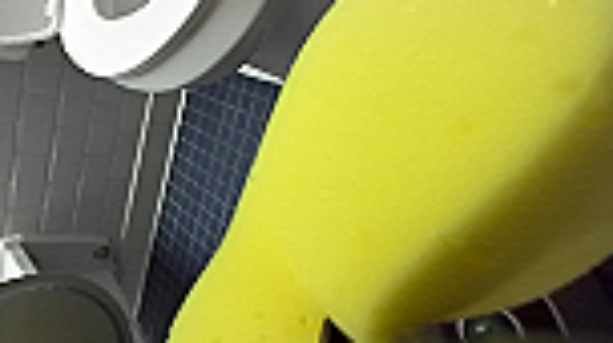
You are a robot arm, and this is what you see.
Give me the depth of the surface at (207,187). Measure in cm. About 104.2 cm.
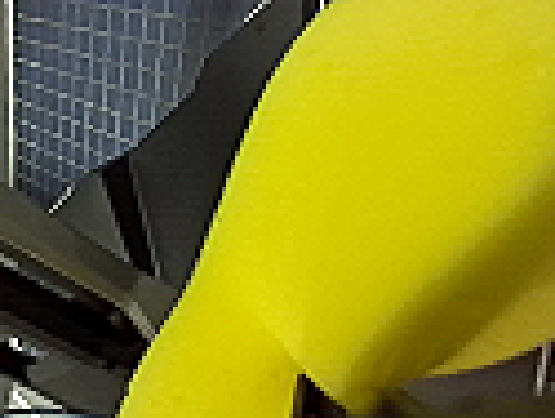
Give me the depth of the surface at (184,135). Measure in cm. About 44.5 cm.
